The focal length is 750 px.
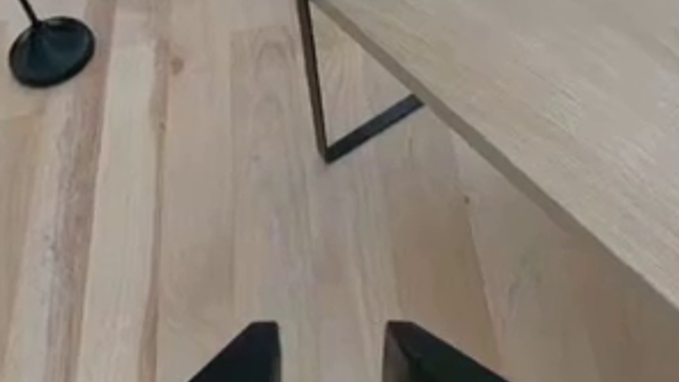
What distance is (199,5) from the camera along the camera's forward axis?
1.897 feet

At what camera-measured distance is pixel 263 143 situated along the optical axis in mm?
494

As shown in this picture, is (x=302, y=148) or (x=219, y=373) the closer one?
(x=219, y=373)

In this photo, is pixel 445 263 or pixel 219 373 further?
pixel 445 263

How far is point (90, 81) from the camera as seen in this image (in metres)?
0.542

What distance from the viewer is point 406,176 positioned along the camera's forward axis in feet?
1.541

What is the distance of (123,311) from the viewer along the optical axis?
43.1cm

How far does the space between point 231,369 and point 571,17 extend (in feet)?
0.927

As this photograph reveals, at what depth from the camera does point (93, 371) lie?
410 mm

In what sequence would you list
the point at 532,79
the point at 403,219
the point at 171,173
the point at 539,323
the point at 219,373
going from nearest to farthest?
1. the point at 219,373
2. the point at 532,79
3. the point at 539,323
4. the point at 403,219
5. the point at 171,173

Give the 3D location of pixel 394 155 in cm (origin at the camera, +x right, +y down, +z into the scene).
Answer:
(3.3, -2.2, 48.0)

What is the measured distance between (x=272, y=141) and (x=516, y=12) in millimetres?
206

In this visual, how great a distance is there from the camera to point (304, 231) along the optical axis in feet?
1.484

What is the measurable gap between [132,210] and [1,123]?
143 mm

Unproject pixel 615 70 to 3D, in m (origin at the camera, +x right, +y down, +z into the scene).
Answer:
(0.108, -0.047, 0.310)

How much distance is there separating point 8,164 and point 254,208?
18.7 cm

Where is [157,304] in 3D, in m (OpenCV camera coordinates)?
(-0.109, 0.068, 0.431)

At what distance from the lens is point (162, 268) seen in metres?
0.446

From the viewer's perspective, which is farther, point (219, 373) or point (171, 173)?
point (171, 173)

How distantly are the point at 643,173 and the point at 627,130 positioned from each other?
20 mm

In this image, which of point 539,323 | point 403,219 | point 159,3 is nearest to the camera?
point 539,323

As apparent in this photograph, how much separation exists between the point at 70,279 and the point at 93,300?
24 mm

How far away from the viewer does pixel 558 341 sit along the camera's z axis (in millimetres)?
401
